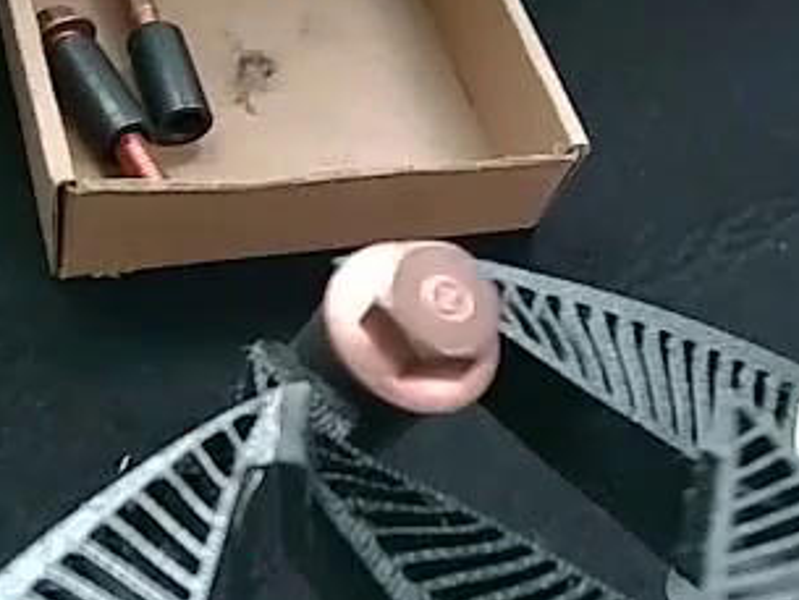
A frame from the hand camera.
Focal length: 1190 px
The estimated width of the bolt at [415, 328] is 1.9 cm.
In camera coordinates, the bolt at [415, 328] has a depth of 12.4 cm.
